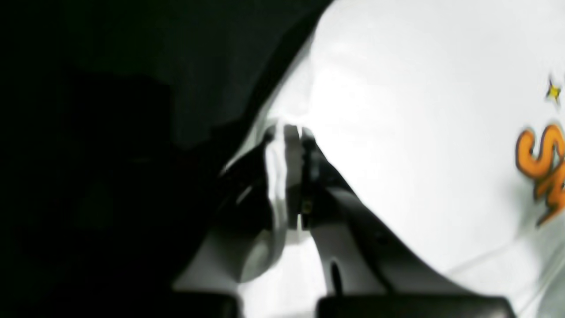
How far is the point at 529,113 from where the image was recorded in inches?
6.90

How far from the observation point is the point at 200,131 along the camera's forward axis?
0.418ft

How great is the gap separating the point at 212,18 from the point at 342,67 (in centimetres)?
7.6

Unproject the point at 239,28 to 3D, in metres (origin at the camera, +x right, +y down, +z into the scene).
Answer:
(-0.027, -0.074, 0.132)

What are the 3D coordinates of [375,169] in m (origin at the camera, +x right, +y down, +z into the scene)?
(0.053, 0.005, 0.143)

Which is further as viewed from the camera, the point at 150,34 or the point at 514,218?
the point at 514,218

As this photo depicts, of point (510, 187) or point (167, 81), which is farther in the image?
point (510, 187)

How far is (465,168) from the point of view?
16.3cm

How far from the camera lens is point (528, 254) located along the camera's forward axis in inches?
6.83

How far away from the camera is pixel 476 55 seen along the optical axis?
165mm

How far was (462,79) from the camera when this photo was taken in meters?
0.16

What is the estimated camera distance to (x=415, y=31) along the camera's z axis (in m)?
0.15

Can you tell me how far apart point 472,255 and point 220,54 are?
0.21 m

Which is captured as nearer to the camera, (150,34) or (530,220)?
(150,34)

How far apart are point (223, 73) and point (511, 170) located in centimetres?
20.9

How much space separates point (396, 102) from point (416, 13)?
63mm

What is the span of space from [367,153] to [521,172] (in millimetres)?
130

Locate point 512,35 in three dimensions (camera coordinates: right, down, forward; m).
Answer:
(0.165, -0.092, 0.172)

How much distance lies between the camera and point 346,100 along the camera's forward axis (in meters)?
0.14

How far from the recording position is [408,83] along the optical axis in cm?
14.8

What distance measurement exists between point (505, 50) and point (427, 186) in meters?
0.12
